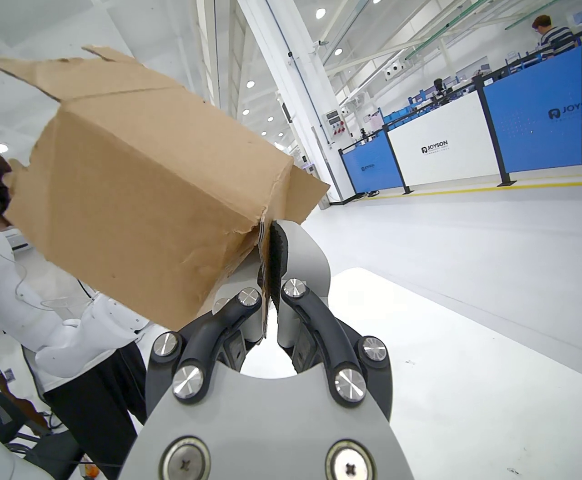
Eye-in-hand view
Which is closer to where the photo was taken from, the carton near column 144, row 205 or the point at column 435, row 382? The carton near column 144, row 205.
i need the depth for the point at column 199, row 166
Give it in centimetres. Close to 9.4 cm.
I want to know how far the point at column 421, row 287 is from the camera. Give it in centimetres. 151.3 cm, roughly.
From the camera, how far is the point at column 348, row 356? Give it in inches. Approximately 2.5 in.
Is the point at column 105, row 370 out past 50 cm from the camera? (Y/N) Y
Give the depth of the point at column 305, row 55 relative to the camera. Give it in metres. That's 3.788 m.
